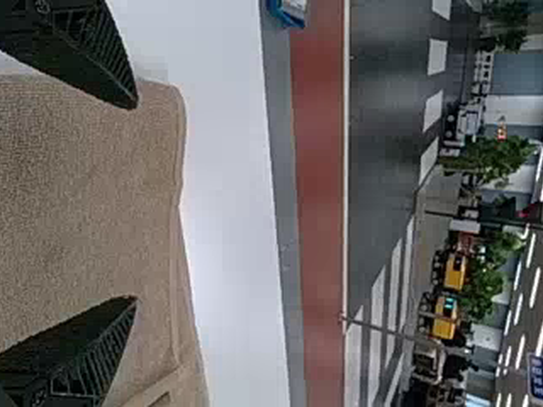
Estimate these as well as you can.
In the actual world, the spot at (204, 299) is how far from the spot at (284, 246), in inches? 83.8in.
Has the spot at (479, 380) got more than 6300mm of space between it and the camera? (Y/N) Y.
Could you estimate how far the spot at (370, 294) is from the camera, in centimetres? 432.5cm.
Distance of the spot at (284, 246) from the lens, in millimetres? 2531mm.
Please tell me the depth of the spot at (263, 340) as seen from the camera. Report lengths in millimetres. 553mm.
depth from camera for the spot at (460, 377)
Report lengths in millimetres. 7998mm.
